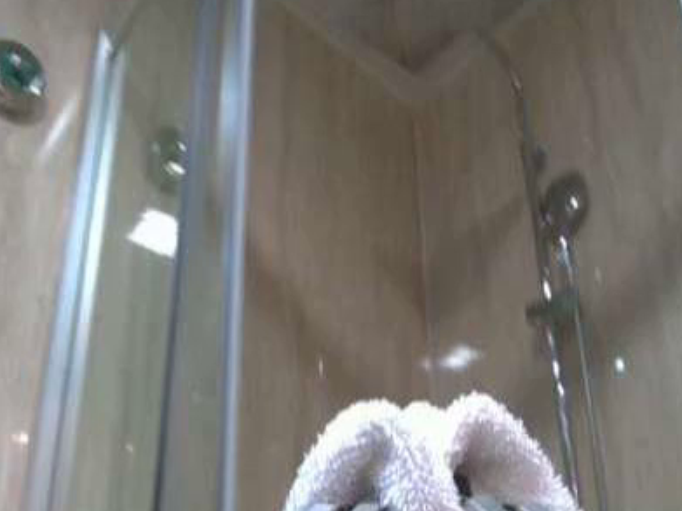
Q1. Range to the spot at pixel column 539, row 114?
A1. 4.3 feet.

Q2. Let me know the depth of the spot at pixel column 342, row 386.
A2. 4.1 feet.

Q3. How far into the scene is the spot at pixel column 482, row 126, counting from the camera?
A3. 4.9 feet.

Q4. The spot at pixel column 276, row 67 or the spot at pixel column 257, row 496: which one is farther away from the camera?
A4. The spot at pixel column 276, row 67.

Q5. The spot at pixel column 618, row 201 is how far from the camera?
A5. 3.7 feet.

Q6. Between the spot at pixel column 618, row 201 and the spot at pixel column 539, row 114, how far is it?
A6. 0.9 feet.

